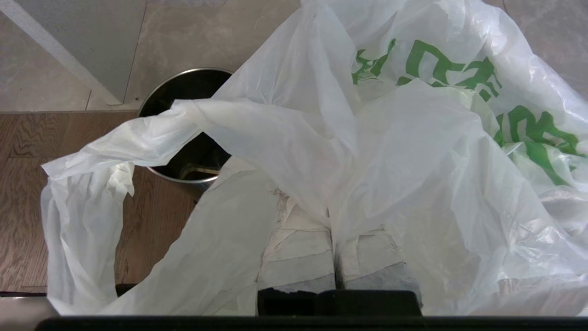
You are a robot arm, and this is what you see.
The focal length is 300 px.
The image puts the spot at (166, 190) at a depth of 28.4 inches.
Of the spot at (179, 51) and the spot at (203, 165), the one farther from the camera is the spot at (179, 51).
The spot at (65, 94) is farther from the camera than the spot at (15, 250) by 6.1 inches.
The z-distance from the camera to the spot at (81, 113) is 31.7 inches.
The spot at (127, 92) lies at roughly 32.4 inches from the camera.
The segment joining the spot at (15, 250) and the spot at (65, 94) has a length of 16.9 inches.
The spot at (166, 190) and the spot at (127, 92) are 12.8 inches apart.
